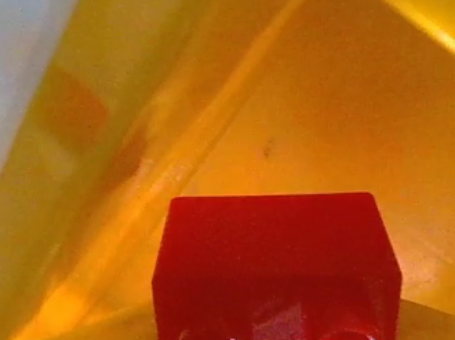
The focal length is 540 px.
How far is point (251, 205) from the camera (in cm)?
8.4
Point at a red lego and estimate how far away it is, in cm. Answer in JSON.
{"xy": [275, 289], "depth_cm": 6.9}
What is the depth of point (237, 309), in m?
0.069
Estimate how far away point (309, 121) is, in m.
0.127
